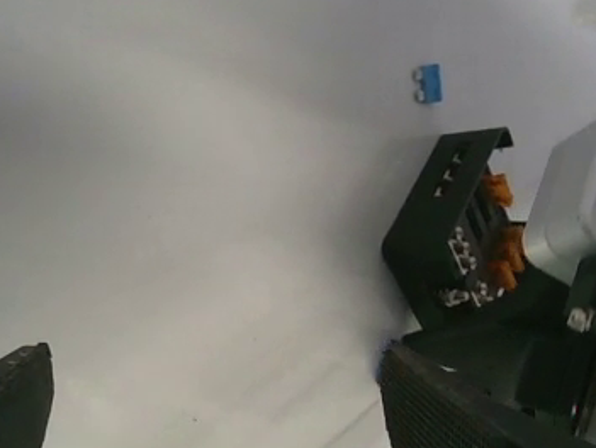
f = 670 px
sensor-to-fuse box located at (445, 211) distance: 31.5 centimeters
front-most of the spot at (170, 360), the spot at (48, 214): the spot at (48, 214)
the spot at (21, 196)/the spot at (474, 260) farther from lens: the spot at (474, 260)
camera-to-spot at (141, 131) distance: 21.0 centimeters
